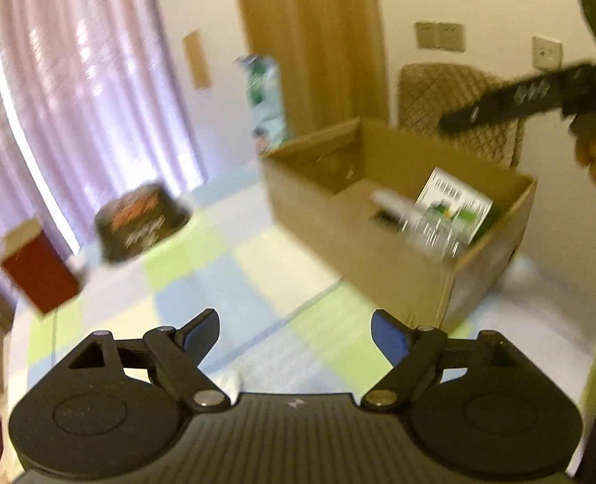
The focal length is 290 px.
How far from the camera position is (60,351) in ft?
1.083

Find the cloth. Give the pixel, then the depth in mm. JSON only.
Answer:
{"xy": [232, 282], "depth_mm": 408}

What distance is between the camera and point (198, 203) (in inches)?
23.92

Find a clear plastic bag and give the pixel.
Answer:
(425,229)

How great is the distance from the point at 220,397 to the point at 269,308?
0.307 meters

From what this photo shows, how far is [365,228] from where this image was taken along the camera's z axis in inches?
10.63

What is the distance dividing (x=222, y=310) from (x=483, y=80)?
2.631ft

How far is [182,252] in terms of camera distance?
0.482 meters

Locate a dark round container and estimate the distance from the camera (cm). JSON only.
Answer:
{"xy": [141, 223], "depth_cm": 48.3}

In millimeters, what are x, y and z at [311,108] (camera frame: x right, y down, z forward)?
(37, -375, 769)

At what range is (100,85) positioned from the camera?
38.35 inches

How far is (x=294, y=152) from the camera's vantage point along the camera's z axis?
448 millimetres

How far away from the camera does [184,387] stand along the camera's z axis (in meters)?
0.063

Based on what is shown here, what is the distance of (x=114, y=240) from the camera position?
0.462 m

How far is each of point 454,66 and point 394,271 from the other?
71.6 centimetres

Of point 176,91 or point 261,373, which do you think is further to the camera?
point 176,91

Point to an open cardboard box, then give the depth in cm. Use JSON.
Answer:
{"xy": [366, 247], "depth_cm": 28.7}

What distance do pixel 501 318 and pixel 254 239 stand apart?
1.252 ft

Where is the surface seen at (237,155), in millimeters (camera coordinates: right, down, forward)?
(-213, -306, 994)

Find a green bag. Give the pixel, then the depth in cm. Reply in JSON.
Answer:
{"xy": [265, 97], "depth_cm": 50.9}

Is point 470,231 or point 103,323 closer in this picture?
point 470,231

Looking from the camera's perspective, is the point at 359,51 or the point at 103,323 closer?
the point at 103,323

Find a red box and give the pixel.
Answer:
(39, 266)
